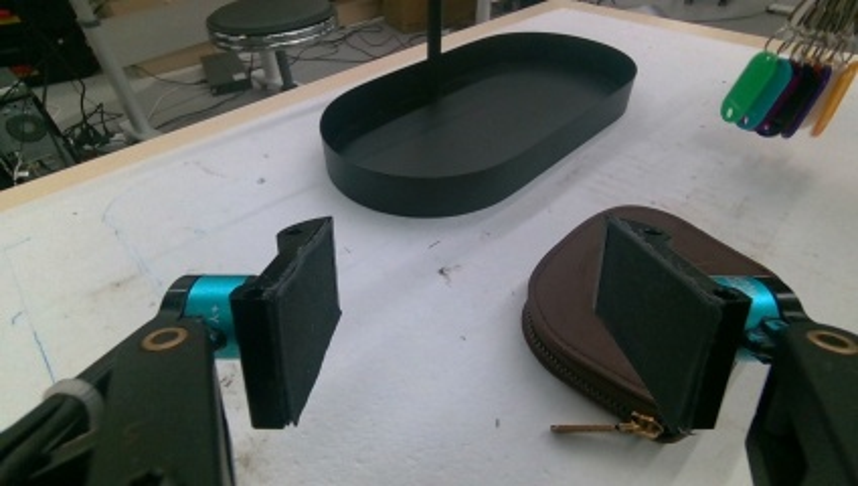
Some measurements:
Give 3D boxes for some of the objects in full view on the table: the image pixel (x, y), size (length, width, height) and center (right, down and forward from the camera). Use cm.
brown leather zipper pouch: [628, 310], [14.0, 7.9, 10.6], [7.9, 0.9, 16.7] cm

